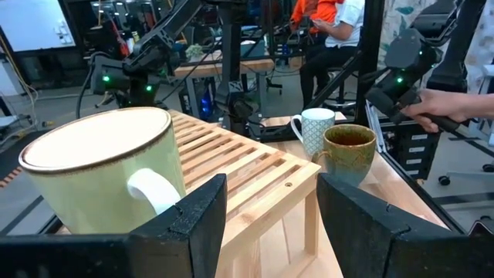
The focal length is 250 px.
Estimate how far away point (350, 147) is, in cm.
48.1
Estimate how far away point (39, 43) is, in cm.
393.5
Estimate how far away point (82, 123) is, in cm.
19.6
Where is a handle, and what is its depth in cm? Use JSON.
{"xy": [150, 188], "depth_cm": 13.8}
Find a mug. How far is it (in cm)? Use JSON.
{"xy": [102, 165], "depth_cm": 14.2}
